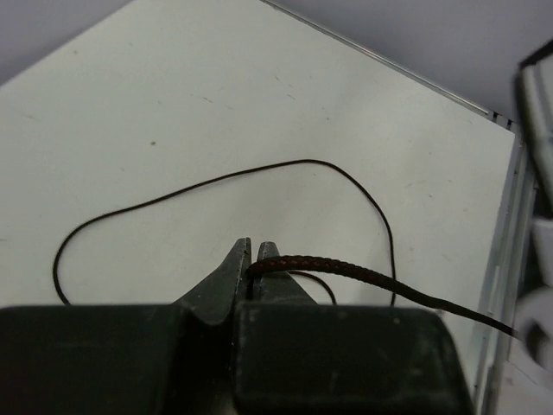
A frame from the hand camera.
Looking at the spot at pixel x=420, y=232 and the spot at pixel x=546, y=131, what sits nearer the lens is the spot at pixel x=546, y=131.
Between the spot at pixel x=26, y=47 and the spot at pixel x=486, y=175, the greater distance from the camera belongs to the spot at pixel x=486, y=175.
Of the spot at pixel x=24, y=262 and the spot at pixel x=378, y=264, the camera is farther from the spot at pixel x=378, y=264.
The straight-line distance between the spot at pixel x=26, y=47 and the spot at pixel x=24, y=262 is 12.3 inches.
The estimated depth of the spot at pixel x=208, y=147 from the camera is 18.7 inches.
In the real scene, the spot at pixel x=420, y=232 and the spot at pixel x=208, y=147 are separated by 12.6 inches, point to point.
